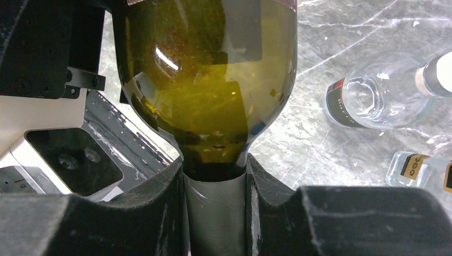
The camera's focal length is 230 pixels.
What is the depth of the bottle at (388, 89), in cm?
25.7
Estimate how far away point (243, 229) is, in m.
0.112
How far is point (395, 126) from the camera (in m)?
0.263
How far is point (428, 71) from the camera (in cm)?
17.5
